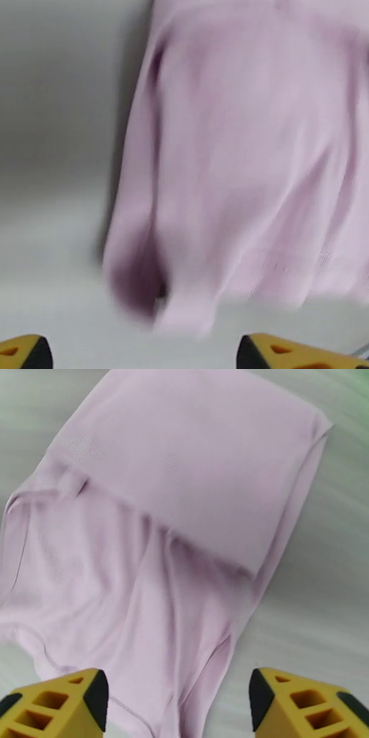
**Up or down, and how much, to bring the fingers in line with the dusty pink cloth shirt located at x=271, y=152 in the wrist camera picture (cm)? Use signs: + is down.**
-1.6

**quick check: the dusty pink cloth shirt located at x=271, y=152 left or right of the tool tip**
right

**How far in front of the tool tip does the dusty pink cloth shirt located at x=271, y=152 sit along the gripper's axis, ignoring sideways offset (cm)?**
11.7

